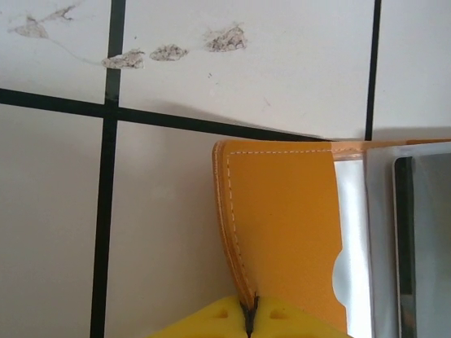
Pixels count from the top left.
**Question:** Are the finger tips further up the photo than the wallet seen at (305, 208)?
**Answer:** No.

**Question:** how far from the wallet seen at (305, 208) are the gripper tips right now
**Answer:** 4.1 cm.

